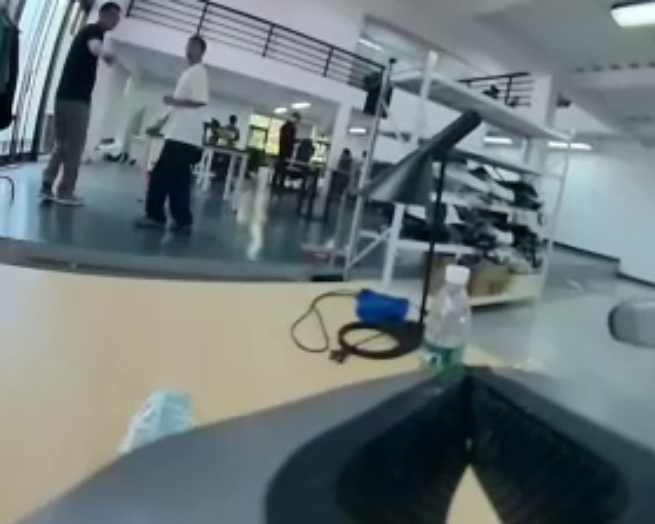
Please report the distance between the lens and the spot at [597, 10]. Measure in cm. Roughly is fine. Number only.
181

Between the spot at [149, 381] and the spot at [501, 316], which is nearer the lens?
spot at [149, 381]

Please tell me whether the spot at [555, 41] or the spot at [609, 266] is farther from the camera.
spot at [609, 266]

What depth does the camera see the spot at [200, 351] at (cm)? Roughly is fine. Number only.
62

